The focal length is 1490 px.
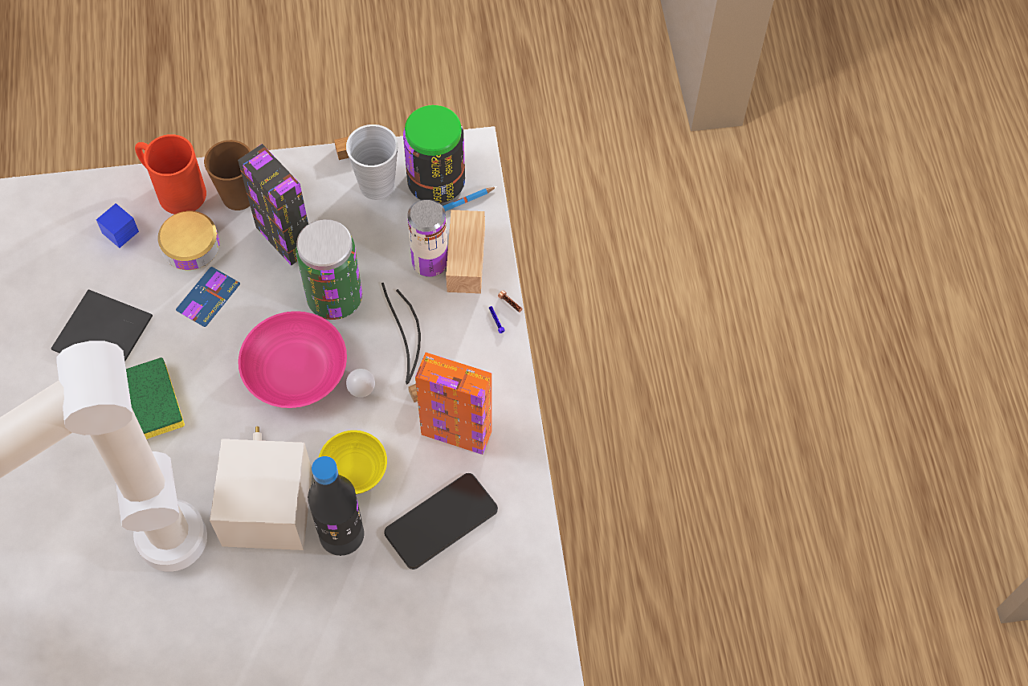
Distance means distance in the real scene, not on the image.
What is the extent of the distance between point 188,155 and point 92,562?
24.13 inches

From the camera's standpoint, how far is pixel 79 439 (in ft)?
6.73

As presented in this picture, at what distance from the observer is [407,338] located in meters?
2.13

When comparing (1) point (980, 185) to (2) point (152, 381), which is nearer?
(2) point (152, 381)

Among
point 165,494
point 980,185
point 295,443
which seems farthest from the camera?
point 980,185

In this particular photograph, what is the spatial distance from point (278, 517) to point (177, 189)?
0.55 meters

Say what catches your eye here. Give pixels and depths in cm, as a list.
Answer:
- box [261, 494]: 191.1 cm
- bowl [292, 359]: 210.6 cm

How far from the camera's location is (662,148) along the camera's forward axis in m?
3.42

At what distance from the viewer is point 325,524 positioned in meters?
1.88

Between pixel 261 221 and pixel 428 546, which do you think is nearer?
pixel 428 546

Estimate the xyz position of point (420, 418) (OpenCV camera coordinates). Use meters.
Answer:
(-0.126, 0.102, 2.010)

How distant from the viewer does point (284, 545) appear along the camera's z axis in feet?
6.45

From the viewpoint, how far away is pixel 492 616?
1942 mm

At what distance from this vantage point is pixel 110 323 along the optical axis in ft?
6.98

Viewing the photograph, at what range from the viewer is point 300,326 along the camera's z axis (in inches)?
83.27

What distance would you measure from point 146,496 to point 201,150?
1.76m

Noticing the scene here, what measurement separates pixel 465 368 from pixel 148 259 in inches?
22.47

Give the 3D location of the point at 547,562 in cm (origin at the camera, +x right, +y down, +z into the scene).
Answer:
(4.4, 29.1, 197.7)
